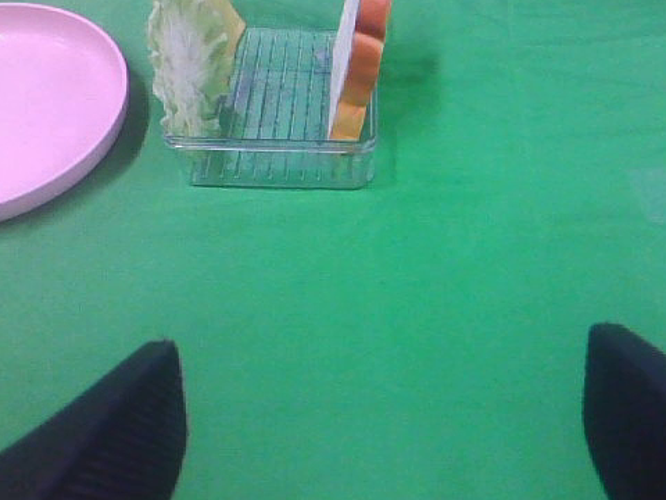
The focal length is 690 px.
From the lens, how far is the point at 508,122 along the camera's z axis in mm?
496

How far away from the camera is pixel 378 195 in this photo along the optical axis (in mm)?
456

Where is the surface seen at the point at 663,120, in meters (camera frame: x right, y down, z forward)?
(0.245, -0.096, 0.497)

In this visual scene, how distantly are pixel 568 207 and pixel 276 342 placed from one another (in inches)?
8.24

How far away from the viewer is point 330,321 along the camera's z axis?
1.315 feet

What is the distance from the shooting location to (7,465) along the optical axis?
0.275ft

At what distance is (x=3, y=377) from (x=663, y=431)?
36.7 centimetres

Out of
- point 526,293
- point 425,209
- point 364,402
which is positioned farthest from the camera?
point 425,209

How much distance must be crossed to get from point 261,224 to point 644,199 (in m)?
0.25

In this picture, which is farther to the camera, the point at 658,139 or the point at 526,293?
the point at 658,139

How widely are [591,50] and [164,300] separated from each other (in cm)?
38.5

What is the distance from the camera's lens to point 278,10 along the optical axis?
0.57m

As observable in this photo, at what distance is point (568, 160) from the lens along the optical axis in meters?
0.47

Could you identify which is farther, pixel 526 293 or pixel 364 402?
pixel 526 293

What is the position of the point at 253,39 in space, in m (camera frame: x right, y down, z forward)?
(-0.064, -0.170, 0.554)

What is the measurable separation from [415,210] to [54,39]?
309mm

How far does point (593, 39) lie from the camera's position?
1.816ft

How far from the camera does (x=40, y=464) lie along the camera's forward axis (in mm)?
83

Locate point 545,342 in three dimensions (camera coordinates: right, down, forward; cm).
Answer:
(12.1, 5.2, 39.1)

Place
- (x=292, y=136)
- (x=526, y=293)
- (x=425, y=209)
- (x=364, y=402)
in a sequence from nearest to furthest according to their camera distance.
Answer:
(x=364, y=402) → (x=526, y=293) → (x=425, y=209) → (x=292, y=136)

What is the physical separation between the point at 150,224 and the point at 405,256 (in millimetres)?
161

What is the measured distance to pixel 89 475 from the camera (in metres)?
0.09

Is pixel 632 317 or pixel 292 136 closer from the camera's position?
pixel 632 317
